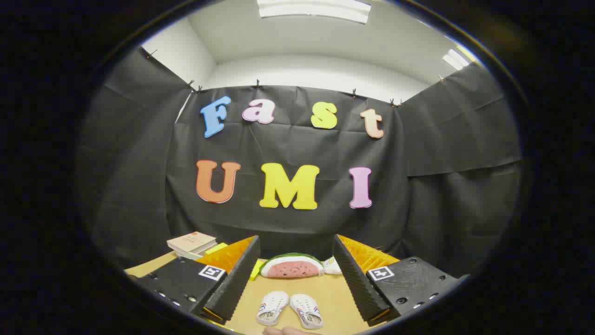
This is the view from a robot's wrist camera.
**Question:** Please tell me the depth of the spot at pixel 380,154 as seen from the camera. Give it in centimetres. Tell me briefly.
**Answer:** The distance from the camera to the spot at pixel 380,154 is 92.7 centimetres.

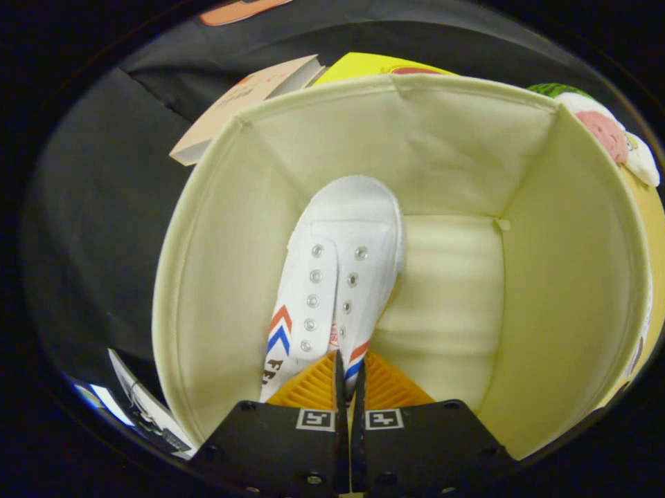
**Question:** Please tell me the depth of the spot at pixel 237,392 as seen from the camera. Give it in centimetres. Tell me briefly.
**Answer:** The distance from the camera to the spot at pixel 237,392 is 10.9 centimetres.

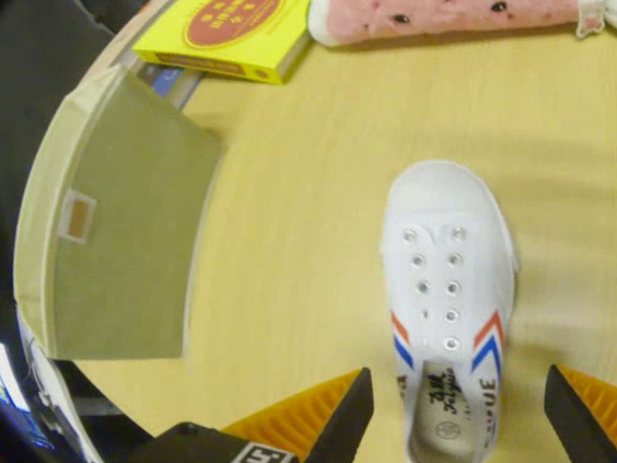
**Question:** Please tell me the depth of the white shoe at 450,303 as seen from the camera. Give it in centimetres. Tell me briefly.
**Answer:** The distance from the camera to the white shoe at 450,303 is 18.2 centimetres.

